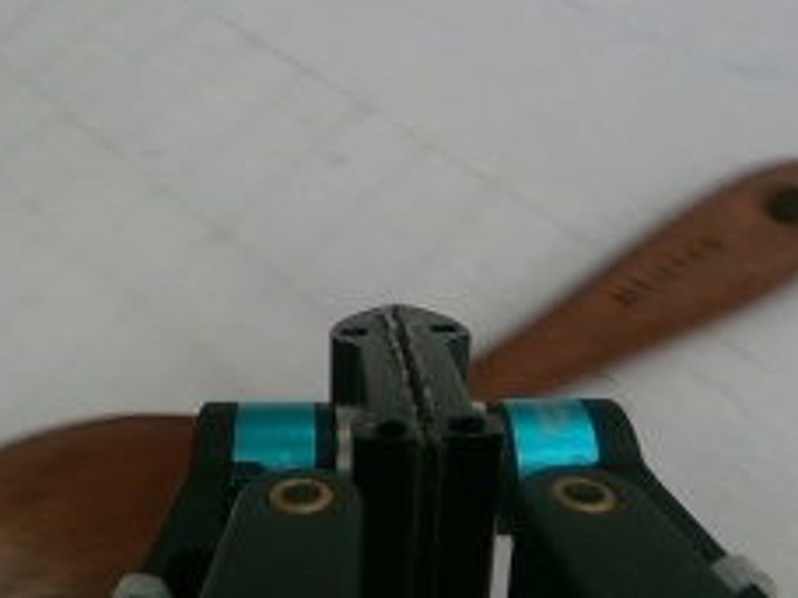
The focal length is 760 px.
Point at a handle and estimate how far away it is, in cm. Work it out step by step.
Pixel: (743, 239)
Endpoints: (640, 241), (684, 329)
Size in the image = sqrt((684 - 640)**2 + (329 - 241)**2) = 98 px
True size ~ 2.0 cm
Depth = focal length * true size / size in the image = 760 * 2.0 / 98 = 15.5 cm
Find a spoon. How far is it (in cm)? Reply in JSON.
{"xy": [29, 529], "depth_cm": 11.7}
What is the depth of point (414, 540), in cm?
7.5
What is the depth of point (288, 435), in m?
0.082
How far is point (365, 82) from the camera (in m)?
0.186
